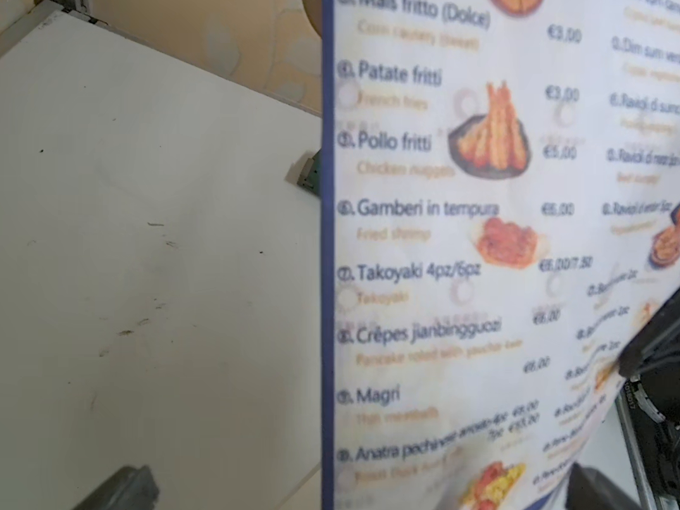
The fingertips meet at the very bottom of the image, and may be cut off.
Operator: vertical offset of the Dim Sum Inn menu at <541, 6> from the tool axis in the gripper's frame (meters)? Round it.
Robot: 0.09 meters up.
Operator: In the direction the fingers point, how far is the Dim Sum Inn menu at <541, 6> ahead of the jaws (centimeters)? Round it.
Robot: Approximately 4 centimeters.
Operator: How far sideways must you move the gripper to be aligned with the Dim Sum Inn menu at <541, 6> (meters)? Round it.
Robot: 0.04 meters right.
